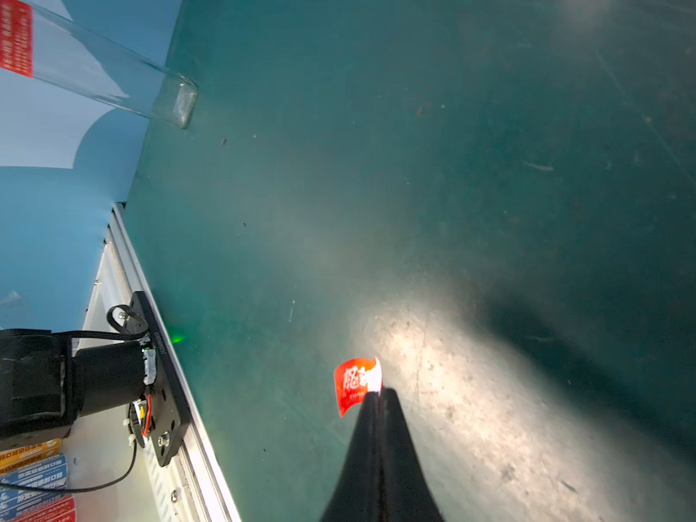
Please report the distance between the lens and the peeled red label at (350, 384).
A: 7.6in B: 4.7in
B: 4.7in
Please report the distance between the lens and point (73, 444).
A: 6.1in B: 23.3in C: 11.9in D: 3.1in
B: 23.3in
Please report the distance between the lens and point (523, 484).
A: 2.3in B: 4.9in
B: 4.9in
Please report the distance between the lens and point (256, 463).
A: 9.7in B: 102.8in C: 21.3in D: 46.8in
A: 9.7in
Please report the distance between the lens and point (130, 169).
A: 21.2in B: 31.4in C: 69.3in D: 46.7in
A: 21.2in
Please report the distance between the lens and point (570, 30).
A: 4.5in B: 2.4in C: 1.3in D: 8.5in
A: 4.5in
